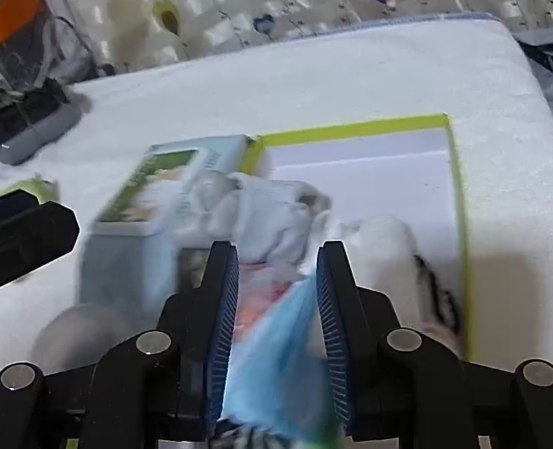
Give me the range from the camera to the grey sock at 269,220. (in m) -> 0.255m
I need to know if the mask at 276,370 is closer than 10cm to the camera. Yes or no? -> no
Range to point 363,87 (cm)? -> 41.6cm
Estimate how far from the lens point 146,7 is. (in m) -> 0.679m
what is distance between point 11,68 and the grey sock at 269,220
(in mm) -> 848mm
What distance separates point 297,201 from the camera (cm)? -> 26.6cm
